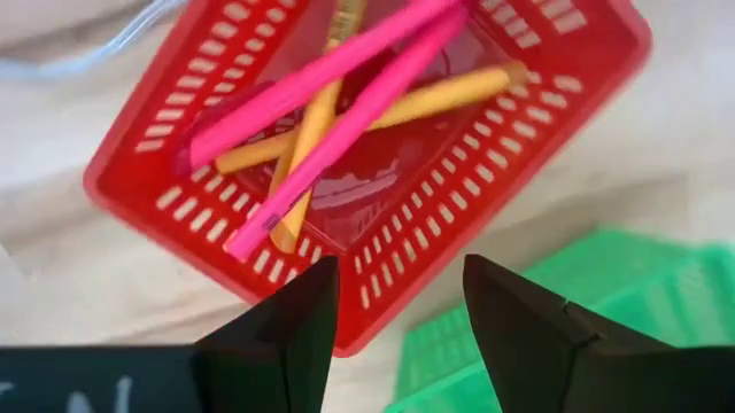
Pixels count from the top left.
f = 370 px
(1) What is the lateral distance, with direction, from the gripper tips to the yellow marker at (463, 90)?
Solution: right by 2.8 cm
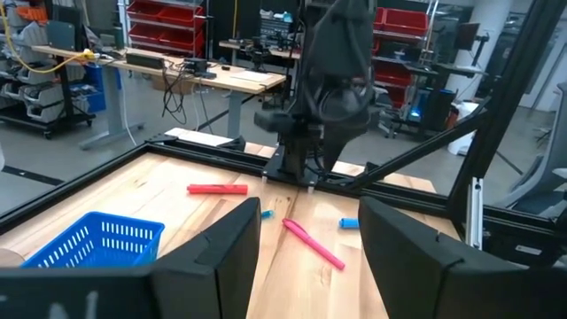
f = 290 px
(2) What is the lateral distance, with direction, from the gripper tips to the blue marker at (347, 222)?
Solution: right by 10.4 cm
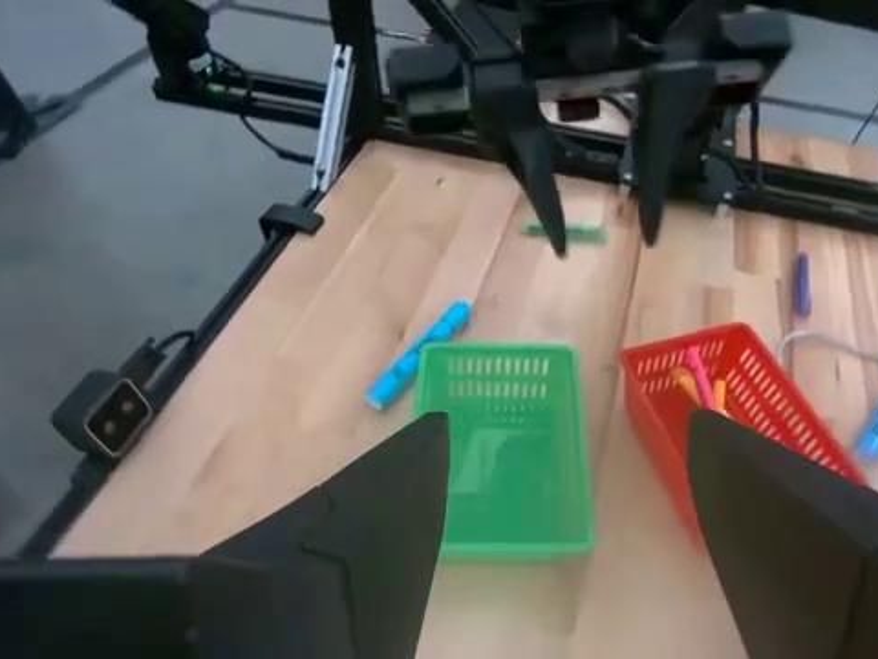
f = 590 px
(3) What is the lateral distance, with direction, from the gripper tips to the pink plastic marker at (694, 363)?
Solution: right by 12.4 cm
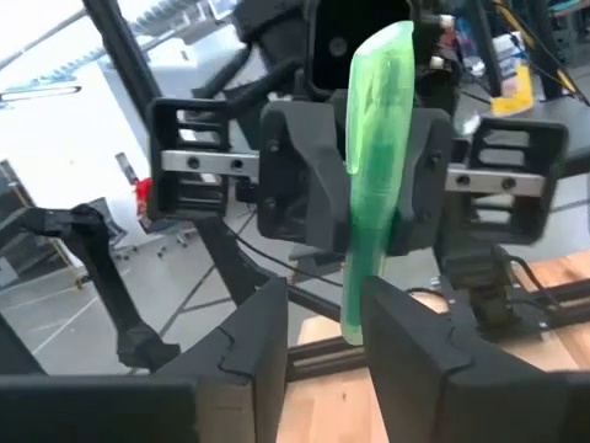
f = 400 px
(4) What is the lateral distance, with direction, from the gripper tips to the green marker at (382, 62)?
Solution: right by 1.2 cm
